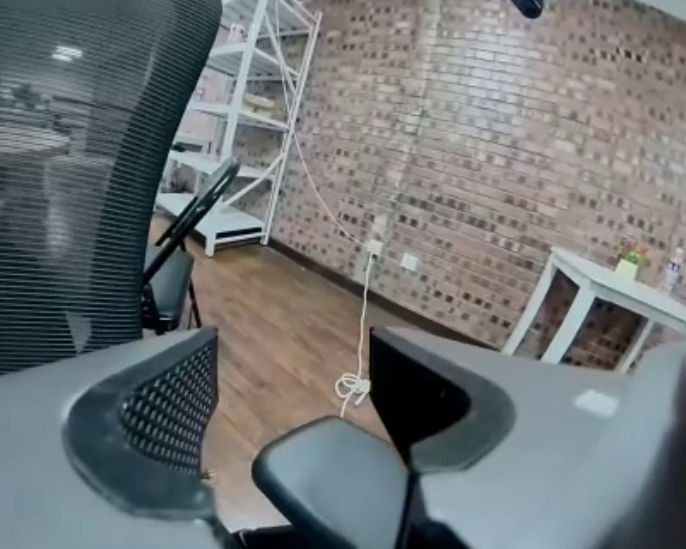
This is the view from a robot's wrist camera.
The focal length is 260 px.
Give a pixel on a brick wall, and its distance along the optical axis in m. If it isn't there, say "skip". (510, 171), 1.29 m
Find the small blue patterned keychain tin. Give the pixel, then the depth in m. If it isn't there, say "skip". skip
